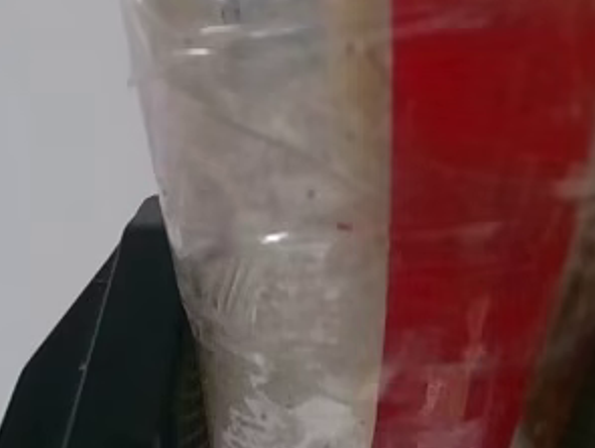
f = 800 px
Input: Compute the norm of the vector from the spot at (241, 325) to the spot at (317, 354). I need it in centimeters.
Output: 0.7 cm.
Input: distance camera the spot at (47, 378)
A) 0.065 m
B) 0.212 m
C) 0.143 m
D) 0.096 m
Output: A)
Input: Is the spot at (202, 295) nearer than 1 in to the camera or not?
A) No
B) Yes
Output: A)
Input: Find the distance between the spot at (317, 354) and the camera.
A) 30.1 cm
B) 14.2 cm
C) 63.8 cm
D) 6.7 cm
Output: D)
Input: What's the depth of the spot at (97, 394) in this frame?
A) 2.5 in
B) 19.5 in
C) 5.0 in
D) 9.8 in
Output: A)
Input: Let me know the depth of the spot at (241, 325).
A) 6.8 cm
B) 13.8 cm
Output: A)
